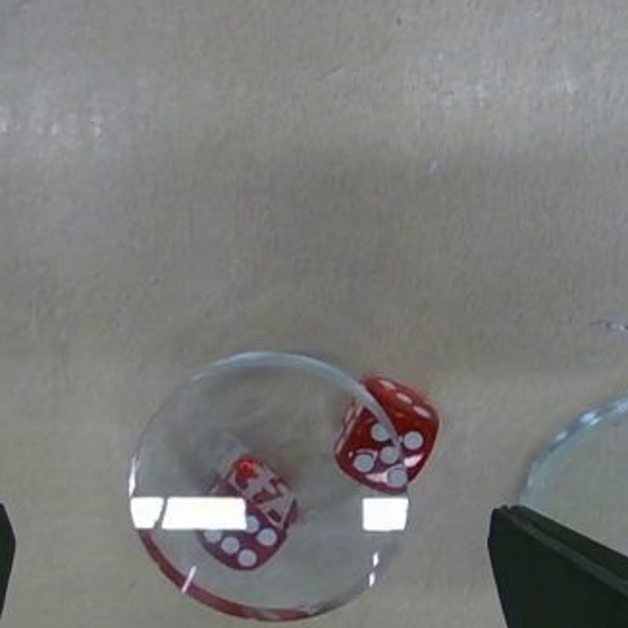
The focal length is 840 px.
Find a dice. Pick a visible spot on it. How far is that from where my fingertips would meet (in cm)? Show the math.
Where the fingertips would meet: pixel (249, 523), depth ≈ 14.6 cm
Dice: pixel (382, 465), depth ≈ 17.4 cm
Ahead = object depth - fingertip depth = 17.4 - 14.6 = 2.8 cm
Right of the fingertips ≈ 2.7 cm
Down from the fingertips ≈ -0.5 cm
Straight-line distance = sqrt(ahead^2 + right^2 + down^2) = sqrt(2.8^2 + 2.7^2 + (-0.5)^2) = 3.9 cm
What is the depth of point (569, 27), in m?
0.165
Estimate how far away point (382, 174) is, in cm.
17.6
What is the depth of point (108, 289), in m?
0.187
